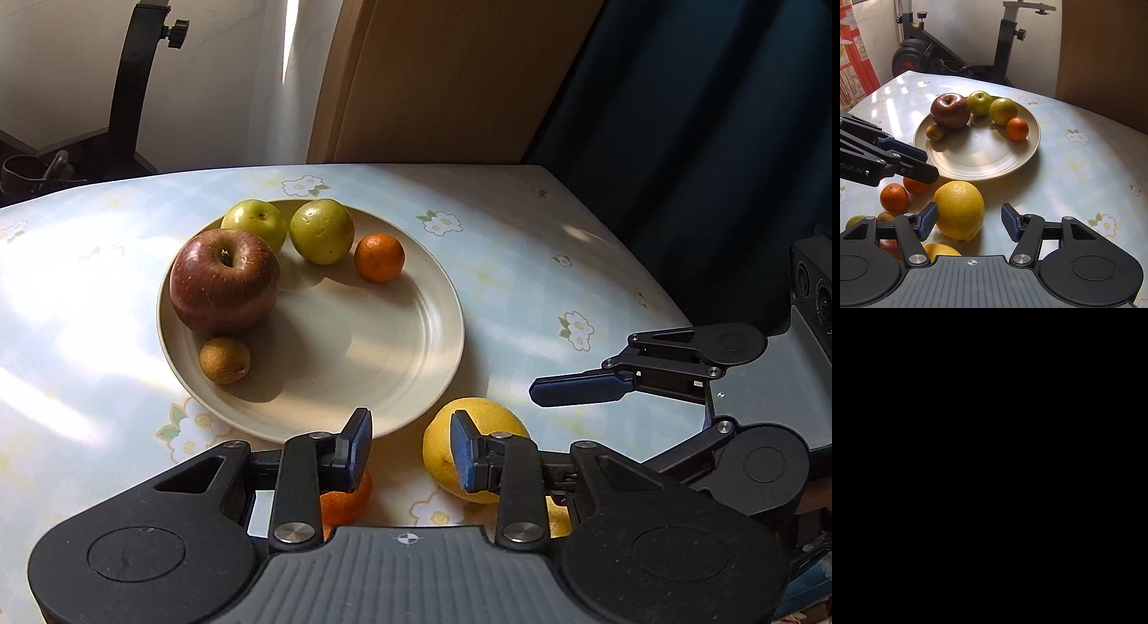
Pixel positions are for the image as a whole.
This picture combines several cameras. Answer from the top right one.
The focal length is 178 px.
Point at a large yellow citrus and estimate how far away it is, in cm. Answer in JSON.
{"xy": [959, 210], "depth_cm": 13.5}
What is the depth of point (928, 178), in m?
0.167
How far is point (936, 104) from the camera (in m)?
0.271
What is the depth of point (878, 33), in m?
0.875
